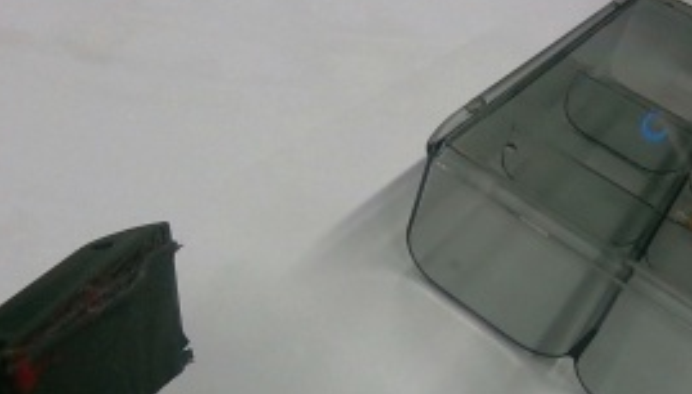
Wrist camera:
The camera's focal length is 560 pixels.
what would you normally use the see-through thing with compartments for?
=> It's normally used for storing and sorting small items.
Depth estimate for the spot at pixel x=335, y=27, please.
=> 28.2 centimetres
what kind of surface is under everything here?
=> It's a plain, smooth white surface.
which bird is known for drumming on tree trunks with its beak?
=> the woodpecker
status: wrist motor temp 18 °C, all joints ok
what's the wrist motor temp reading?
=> The wrist motor is at 18 °C.
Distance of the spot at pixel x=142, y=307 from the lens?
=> 7.8 centimetres
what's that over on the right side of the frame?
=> a clear grey plastic compartment box
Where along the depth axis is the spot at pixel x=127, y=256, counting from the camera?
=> 7.8 centimetres
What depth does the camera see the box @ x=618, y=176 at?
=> 22.8 centimetres
